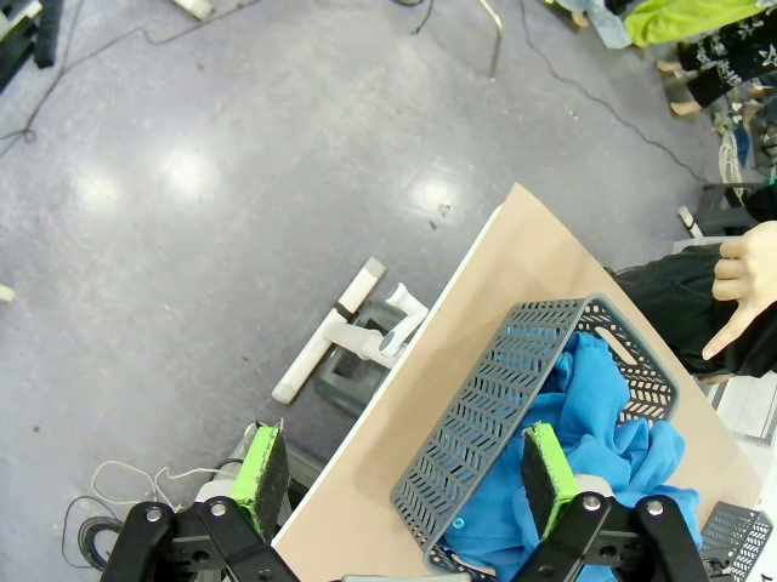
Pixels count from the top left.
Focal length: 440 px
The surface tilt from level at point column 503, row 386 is 86 deg.
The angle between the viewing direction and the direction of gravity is 19 deg.
